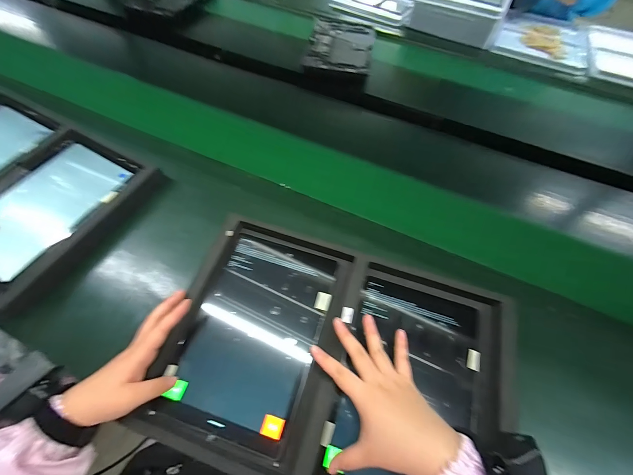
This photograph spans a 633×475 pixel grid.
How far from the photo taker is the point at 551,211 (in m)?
1.104

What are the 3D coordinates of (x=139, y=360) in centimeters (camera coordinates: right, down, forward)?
(-19.9, 13.9, 31.7)

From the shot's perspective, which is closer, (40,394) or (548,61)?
(40,394)

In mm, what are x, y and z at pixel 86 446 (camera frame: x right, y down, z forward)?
(-246, 223, 301)

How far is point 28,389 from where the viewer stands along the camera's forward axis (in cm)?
27.7

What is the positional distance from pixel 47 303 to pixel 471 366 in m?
0.577

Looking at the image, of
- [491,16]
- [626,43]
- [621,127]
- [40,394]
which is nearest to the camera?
[40,394]

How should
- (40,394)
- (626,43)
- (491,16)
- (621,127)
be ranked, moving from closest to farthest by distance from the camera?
(40,394)
(491,16)
(621,127)
(626,43)

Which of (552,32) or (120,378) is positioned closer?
(120,378)

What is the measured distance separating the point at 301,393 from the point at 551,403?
63.3 centimetres

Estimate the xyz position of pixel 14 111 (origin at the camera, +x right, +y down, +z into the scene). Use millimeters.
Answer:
(-621, -259, 581)

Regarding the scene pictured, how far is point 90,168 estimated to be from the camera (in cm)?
54.0

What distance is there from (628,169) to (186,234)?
50.02 inches

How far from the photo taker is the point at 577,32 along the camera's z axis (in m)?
0.883

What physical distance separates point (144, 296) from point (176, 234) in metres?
0.119

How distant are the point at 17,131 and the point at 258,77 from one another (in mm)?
581

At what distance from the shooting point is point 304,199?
59.4 centimetres

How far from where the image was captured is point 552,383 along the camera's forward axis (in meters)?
0.628

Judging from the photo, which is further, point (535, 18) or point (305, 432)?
point (535, 18)

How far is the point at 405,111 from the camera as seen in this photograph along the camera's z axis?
1.128m

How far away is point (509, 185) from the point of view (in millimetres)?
1154

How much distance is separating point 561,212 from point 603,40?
0.677 metres

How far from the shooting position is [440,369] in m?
0.379
